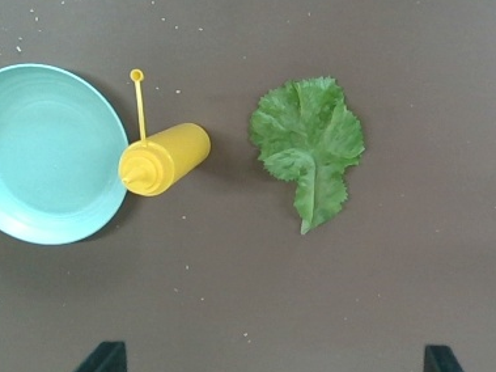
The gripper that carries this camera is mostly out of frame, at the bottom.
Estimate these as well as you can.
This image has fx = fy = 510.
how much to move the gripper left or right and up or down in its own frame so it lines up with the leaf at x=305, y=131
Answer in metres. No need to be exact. 0.01 metres right, 0.06 metres up
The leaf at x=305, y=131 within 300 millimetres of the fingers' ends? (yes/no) no
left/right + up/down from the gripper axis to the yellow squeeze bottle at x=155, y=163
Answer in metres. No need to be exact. 0.12 metres left, 0.04 metres up
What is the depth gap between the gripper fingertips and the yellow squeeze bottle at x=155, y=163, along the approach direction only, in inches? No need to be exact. 10 inches
